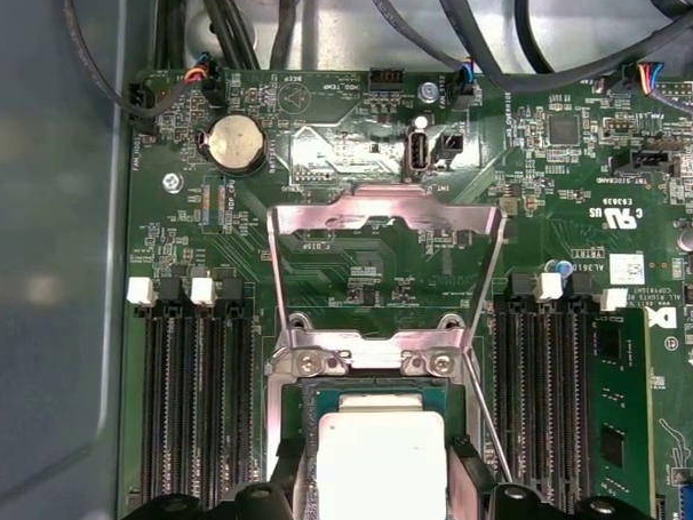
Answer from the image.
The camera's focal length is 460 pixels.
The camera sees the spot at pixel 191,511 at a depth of 10 centimetres.
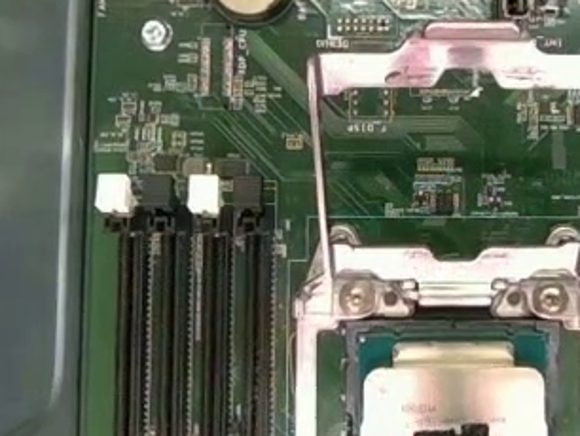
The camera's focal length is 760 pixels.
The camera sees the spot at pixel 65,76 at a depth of 19 centimetres.
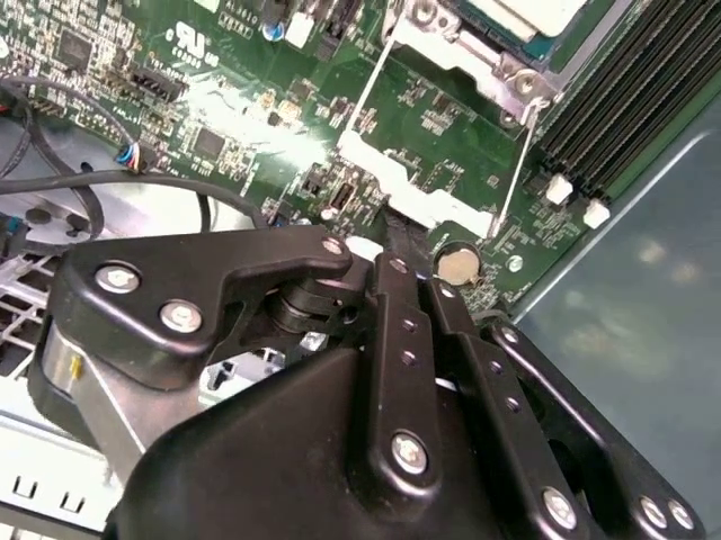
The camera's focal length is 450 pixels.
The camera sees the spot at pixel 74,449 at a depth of 17 centimetres.
